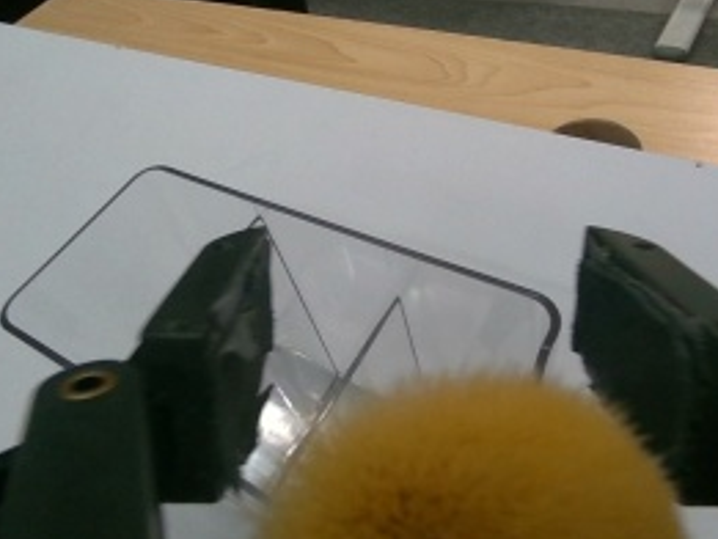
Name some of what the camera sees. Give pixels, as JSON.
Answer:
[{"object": "makeup brush", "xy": [474, 477]}]

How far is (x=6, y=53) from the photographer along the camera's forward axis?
476mm

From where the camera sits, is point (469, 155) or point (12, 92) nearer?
point (469, 155)

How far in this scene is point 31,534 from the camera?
0.050m

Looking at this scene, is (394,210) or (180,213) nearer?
(180,213)

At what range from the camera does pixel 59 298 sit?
0.543ft

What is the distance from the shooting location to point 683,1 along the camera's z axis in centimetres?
138.1

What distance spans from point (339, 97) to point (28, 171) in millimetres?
199

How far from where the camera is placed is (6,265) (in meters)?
0.323

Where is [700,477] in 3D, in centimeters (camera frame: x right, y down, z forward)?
(4.3, 2.6, 7.6)

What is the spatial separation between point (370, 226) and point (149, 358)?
0.217 metres

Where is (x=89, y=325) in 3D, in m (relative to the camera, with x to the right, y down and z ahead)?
(-0.078, 0.016, 0.174)

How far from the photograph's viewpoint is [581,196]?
26.8 cm

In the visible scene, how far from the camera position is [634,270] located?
8.9 centimetres

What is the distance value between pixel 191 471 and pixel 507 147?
0.836 ft

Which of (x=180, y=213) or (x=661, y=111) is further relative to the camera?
(x=661, y=111)

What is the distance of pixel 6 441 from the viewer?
0.836ft

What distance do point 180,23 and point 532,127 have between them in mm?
336
